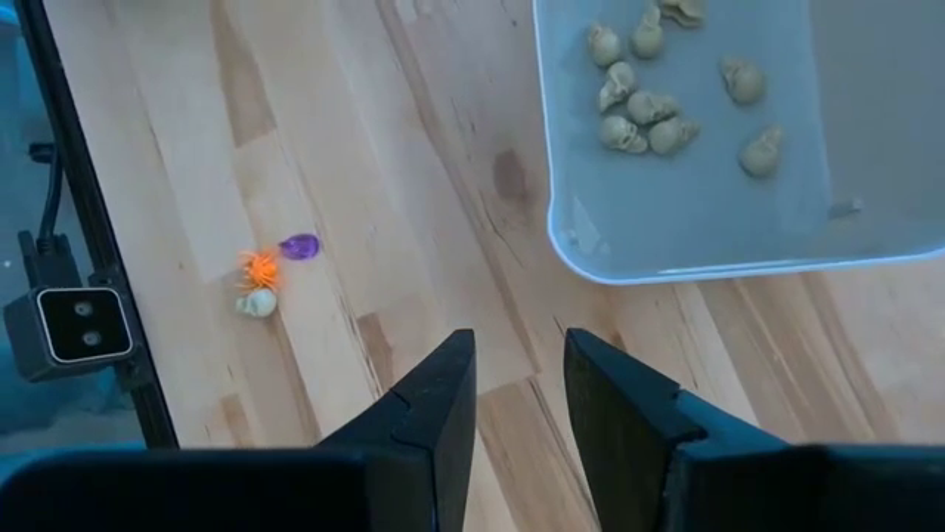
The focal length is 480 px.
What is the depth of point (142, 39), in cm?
31.2
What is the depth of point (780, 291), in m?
0.231
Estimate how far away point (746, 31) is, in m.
0.236
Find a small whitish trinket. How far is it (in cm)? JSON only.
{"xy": [257, 303], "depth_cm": 27.3}
